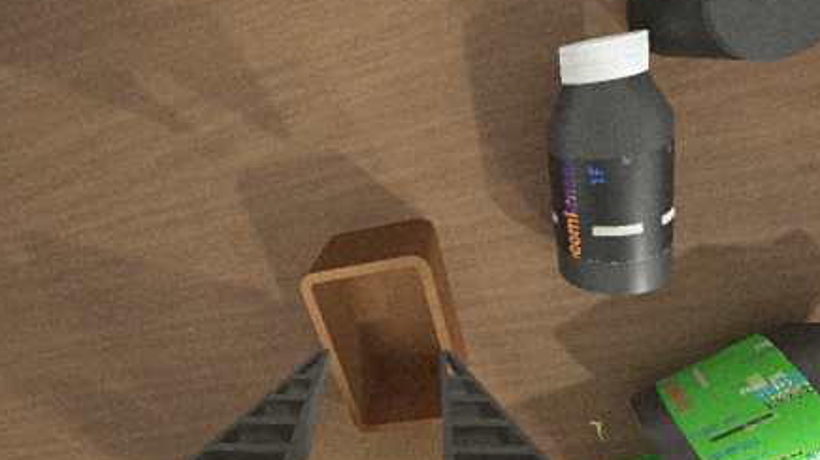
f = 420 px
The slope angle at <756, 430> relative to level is 35°.
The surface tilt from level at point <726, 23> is 0°.
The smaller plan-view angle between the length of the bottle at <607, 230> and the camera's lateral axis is 78°.
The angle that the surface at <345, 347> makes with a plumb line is 1°.
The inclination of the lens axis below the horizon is 65°.
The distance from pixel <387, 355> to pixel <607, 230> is 0.14m.
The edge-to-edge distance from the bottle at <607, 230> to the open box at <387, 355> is 0.05m.
